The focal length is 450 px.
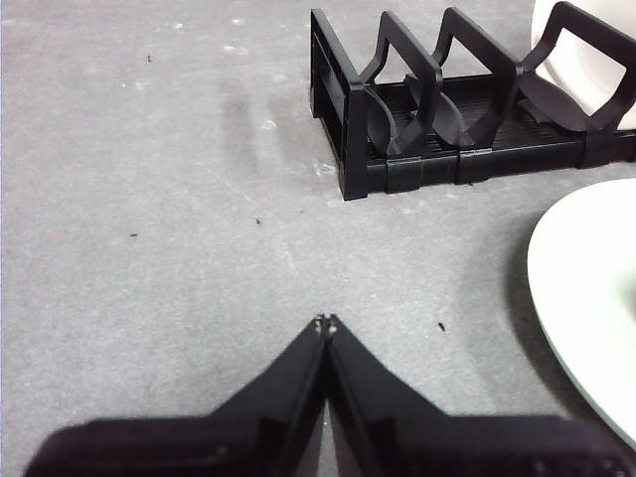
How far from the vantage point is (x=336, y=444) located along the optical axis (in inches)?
4.20

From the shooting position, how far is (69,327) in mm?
223

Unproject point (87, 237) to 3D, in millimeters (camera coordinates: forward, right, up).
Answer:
(265, -139, 1)

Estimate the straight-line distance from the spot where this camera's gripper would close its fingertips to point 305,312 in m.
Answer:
0.11

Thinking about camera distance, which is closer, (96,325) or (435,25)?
(96,325)

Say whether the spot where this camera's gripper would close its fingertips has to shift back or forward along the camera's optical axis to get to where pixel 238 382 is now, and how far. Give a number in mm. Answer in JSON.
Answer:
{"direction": "forward", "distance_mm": 81}

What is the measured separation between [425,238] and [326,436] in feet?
0.43

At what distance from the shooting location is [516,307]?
9.31 inches

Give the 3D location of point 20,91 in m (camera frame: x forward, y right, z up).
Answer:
(0.384, -0.260, 0.125)

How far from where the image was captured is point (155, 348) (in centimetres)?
21.5

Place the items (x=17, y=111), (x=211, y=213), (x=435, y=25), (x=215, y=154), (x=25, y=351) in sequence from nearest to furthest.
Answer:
1. (x=25, y=351)
2. (x=211, y=213)
3. (x=215, y=154)
4. (x=17, y=111)
5. (x=435, y=25)

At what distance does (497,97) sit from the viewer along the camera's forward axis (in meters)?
0.29

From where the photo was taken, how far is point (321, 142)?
34.0 centimetres

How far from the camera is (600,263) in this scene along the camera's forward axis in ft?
0.82

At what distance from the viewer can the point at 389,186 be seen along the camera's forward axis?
0.29 meters

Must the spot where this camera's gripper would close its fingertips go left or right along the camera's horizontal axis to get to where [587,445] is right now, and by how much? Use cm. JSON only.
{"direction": "right", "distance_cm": 2.9}

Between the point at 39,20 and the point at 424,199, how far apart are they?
484mm

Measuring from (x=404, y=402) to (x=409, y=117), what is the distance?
30.2 centimetres

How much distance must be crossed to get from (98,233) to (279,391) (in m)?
0.22

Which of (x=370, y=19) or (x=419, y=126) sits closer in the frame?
(x=419, y=126)

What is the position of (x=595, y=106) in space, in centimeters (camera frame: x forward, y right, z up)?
(32.9, 19.6, 9.6)

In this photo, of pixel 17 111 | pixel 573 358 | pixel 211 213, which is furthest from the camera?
pixel 17 111

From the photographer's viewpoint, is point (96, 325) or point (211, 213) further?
point (211, 213)

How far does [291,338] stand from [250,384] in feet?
0.43

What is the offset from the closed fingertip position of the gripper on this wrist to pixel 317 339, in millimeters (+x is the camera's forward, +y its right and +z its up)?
(-12, -3, 5)

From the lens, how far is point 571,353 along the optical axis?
0.634 ft

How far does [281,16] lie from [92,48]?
8.00 inches
